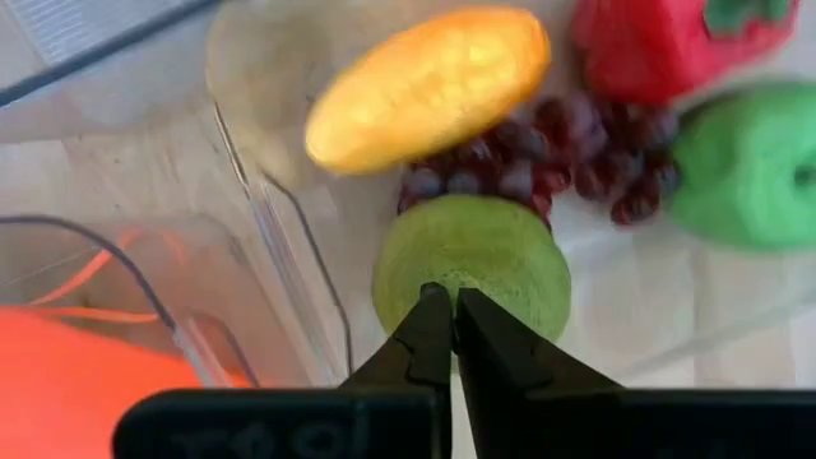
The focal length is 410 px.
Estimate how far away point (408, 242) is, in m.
0.12
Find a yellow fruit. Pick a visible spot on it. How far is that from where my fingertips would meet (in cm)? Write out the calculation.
Where the fingertips would meet: pixel (450, 302), depth: about 10.9 cm
Yellow fruit: pixel (437, 83), depth: about 15.4 cm
Forward = object depth - fingertip depth = 15.4 - 10.9 = 4.5 cm
Right of the fingertips: about 0.0 cm
Down from the fingertips: about -7.4 cm
Straight-line distance = sqrt(forward^2 + right^2 + down^2) = sqrt(4.5^2 + 0.0^2 + (-7.4)^2) = 8.7 cm
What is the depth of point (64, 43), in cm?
19.6
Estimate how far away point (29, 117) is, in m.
0.20
